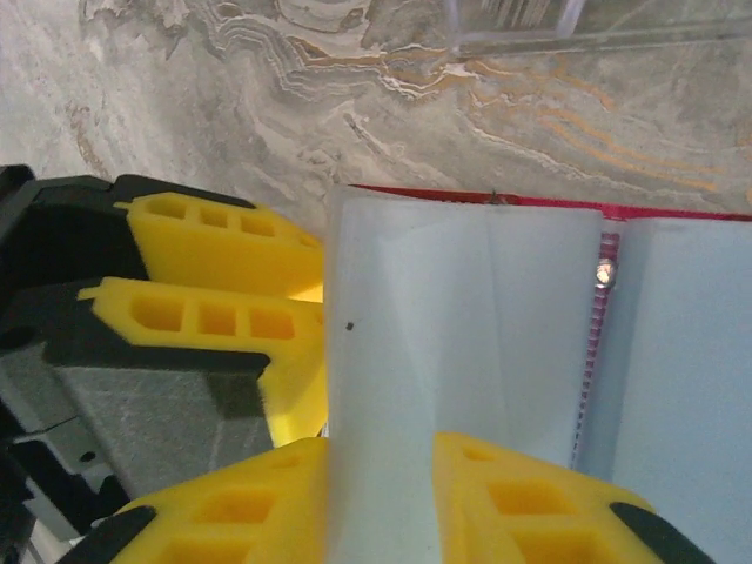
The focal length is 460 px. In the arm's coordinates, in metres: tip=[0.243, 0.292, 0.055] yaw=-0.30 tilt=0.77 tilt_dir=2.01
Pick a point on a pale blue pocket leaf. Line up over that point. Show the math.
Pale blue pocket leaf: pixel (405, 341)
Going straight down, the gripper lands at: (429, 435)
Gap right in the picture ~ -0.005 m
Gap up in the picture ~ 0.023 m
Picture right, in the arm's axes = (cos(yaw), sin(yaw)) = (cos(-0.30), sin(-0.30)) = (0.955, -0.296)
Picture up, in the arm's axes = (-sin(yaw), cos(yaw)) = (0.296, 0.955)
Move = gap right * picture right + gap up * picture up = -0.005 * (0.955, -0.296) + 0.023 * (0.296, 0.955) = (0.002, 0.023) m
New position = tip + move = (0.243, 0.292) + (0.002, 0.023) = (0.245, 0.315) m
Length of the move = sqrt(0.002**2 + 0.023**2) = 0.023 m
Already lined up (within 0.02 m)? 0.023 >= 0.02, so no
